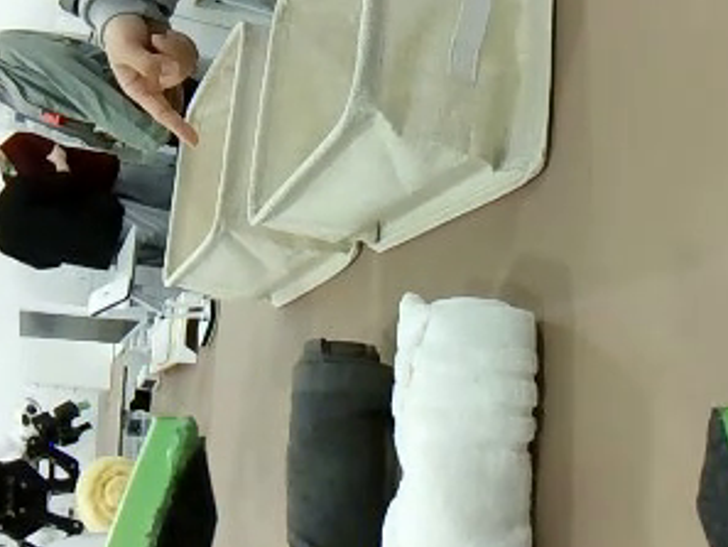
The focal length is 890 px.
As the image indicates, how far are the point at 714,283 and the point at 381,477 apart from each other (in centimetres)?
34.5

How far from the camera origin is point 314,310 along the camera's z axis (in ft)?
3.046

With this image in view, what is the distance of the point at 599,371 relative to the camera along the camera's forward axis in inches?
18.17

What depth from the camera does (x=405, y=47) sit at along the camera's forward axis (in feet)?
1.670

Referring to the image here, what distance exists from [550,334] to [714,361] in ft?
0.463

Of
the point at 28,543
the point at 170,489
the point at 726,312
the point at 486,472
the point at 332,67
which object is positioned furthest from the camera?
the point at 28,543

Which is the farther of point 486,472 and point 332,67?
point 332,67

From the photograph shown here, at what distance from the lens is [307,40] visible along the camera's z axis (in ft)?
2.532

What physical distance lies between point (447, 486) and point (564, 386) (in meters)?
0.089

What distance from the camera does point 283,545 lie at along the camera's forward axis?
92.3cm

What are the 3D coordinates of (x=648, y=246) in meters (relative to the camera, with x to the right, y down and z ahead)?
(0.145, -0.013, 0.437)

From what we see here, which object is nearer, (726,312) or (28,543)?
(726,312)

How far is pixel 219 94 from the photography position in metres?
0.984

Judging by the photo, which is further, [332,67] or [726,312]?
[332,67]

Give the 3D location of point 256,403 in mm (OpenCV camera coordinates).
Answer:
(-136, 162, 1095)

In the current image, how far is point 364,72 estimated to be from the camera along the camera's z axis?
494 mm

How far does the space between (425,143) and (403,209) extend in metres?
0.144

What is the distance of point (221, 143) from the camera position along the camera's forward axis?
38.87 inches

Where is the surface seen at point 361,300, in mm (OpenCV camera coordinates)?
(-3, 25, 805)

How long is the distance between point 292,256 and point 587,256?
0.393 meters

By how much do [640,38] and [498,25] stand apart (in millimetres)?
113

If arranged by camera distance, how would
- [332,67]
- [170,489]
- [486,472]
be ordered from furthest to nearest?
1. [332,67]
2. [486,472]
3. [170,489]

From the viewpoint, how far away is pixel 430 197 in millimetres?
622
